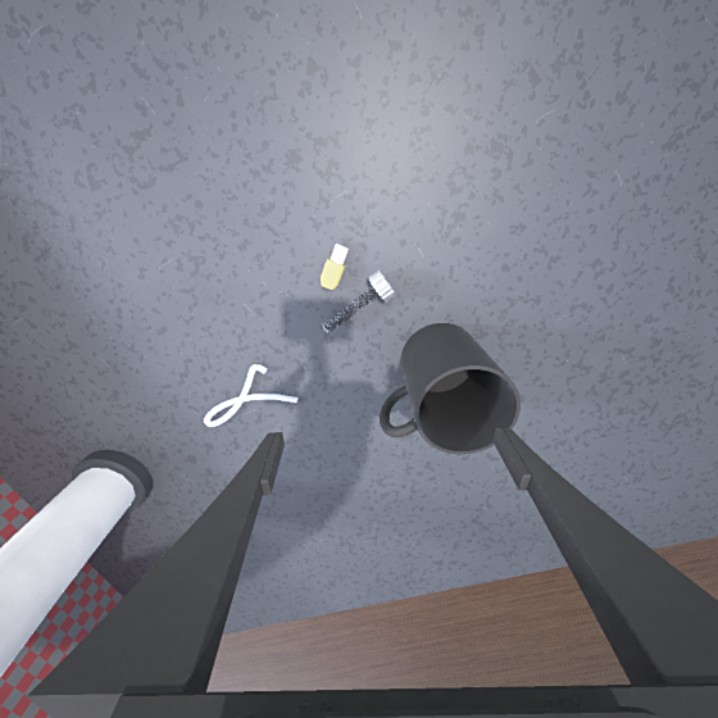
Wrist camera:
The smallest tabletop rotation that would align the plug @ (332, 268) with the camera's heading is 21°.
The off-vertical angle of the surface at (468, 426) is 0°.
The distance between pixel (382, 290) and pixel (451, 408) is 0.138 meters.
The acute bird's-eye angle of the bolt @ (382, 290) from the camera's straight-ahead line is 51°.
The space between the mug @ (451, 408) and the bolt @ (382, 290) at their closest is 0.048 meters.
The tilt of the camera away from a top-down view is 24°.
